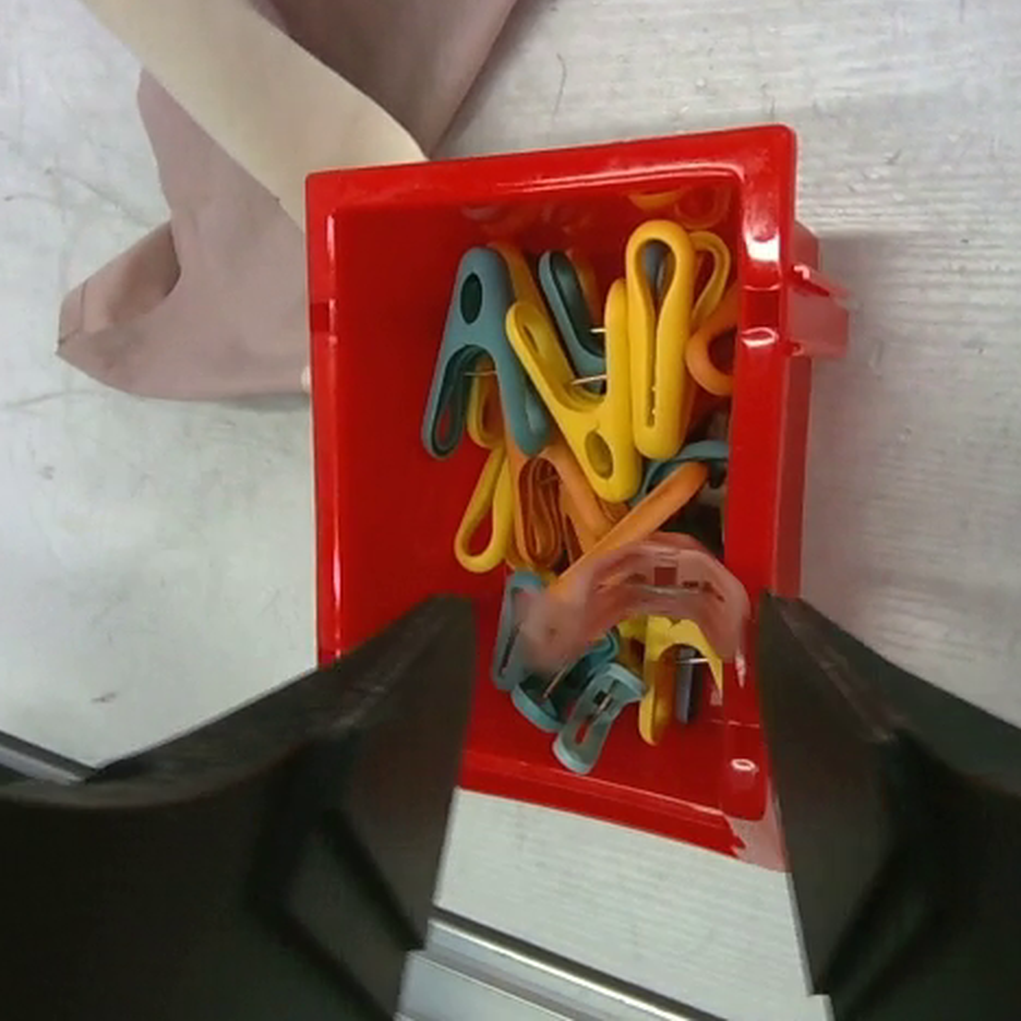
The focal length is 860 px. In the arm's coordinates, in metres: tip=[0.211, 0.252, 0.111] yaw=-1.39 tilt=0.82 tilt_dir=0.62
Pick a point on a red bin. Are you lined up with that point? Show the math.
Red bin: at (358, 411)
Spot straight below the gripper: (690, 551)
Error right in the image ≈ -0.087 m
Error up in the image ≈ 0.029 m
Image right, in the arm's axes = (cos(yaw), sin(yaw)) = (cos(-1.39), sin(-1.39)) = (0.180, -0.984)
Image up, in the arm's axes = (-sin(yaw), cos(yaw)) = (0.984, 0.180)
Move = error right × image right + error up × image up = -0.087 × (0.180, -0.984) + 0.029 × (0.984, 0.180) = (0.013, 0.091) m
Goal = tip + move = (0.211, 0.252) + (0.013, 0.091) = (0.224, 0.343) m
Length of the move = √(0.013² + 0.091²) = 0.092 m
Lined up (within 0.02 m)? 0.092 ≥ 0.02, so no
